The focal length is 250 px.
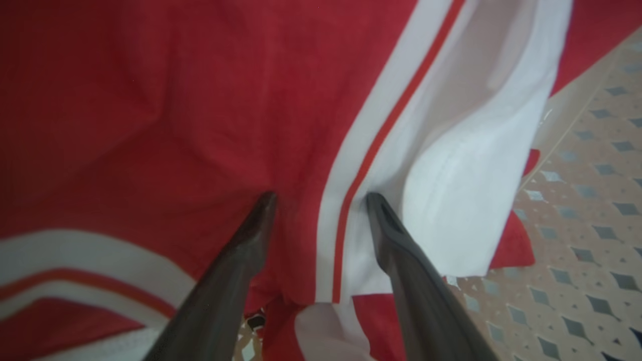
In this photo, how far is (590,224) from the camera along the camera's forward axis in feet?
0.336

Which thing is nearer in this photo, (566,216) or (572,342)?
(572,342)

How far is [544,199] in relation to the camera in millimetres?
122

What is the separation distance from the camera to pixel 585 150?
11.5 cm

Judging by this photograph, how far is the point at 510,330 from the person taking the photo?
110mm

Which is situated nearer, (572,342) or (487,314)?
(572,342)

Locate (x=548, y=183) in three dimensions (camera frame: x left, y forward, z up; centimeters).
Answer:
(-11.8, 12.4, -0.5)

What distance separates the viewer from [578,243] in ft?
0.340

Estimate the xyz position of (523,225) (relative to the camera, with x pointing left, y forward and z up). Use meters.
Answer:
(-0.103, 0.122, -0.026)

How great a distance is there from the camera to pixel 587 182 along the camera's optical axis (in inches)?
4.31

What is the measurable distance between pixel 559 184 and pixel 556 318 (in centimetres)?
6.3

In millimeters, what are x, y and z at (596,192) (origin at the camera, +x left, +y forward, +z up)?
(-125, 105, -8)

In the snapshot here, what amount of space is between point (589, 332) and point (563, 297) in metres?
0.015

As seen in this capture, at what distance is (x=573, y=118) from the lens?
0.123 metres

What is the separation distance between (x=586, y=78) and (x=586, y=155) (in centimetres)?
4.0

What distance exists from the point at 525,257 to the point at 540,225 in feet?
0.061

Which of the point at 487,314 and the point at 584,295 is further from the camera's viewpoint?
the point at 487,314

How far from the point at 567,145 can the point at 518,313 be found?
0.290 ft

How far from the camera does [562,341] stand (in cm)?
9.4

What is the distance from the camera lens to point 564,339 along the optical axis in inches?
3.69
